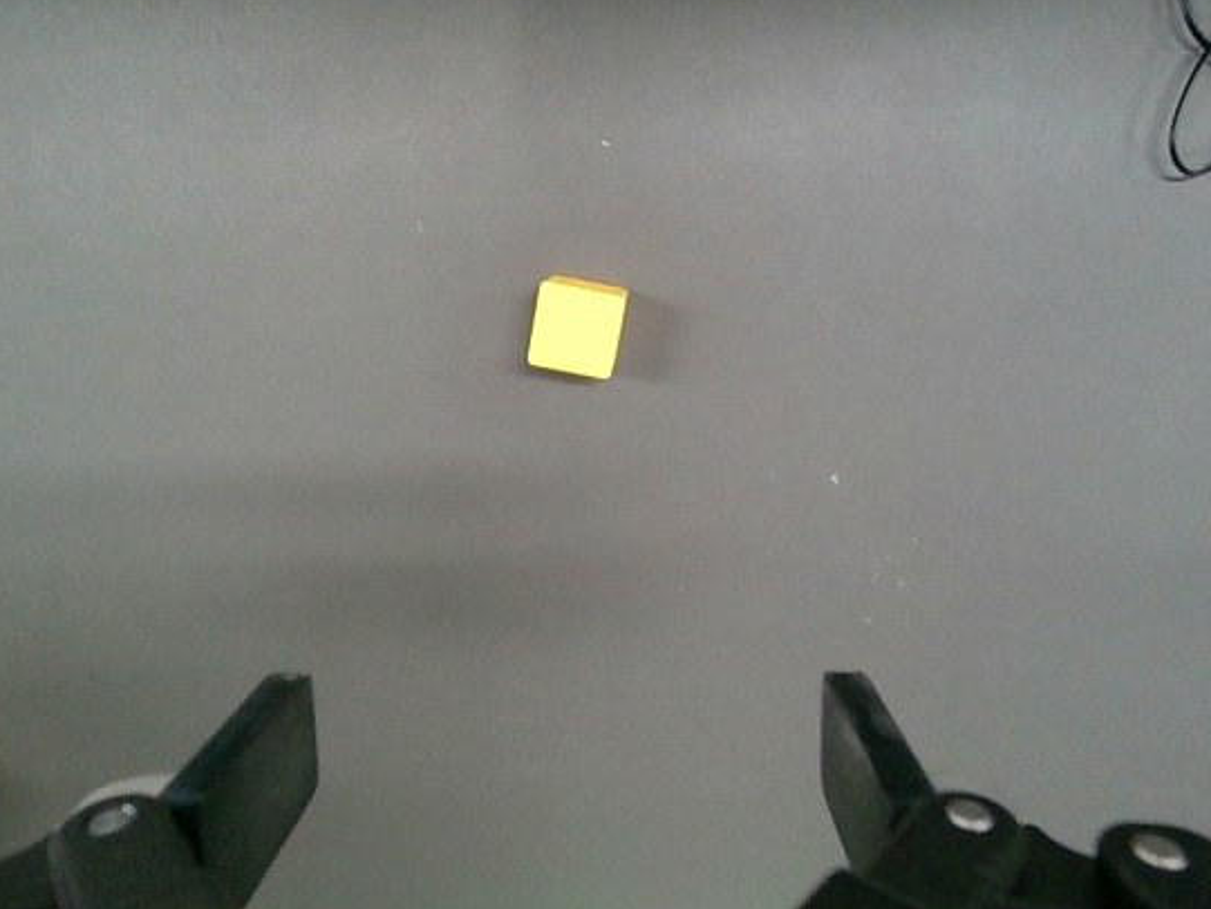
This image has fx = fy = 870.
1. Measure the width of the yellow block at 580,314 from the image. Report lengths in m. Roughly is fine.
Something like 0.05 m.
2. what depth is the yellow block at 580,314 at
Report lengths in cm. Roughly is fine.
It's 50 cm away.
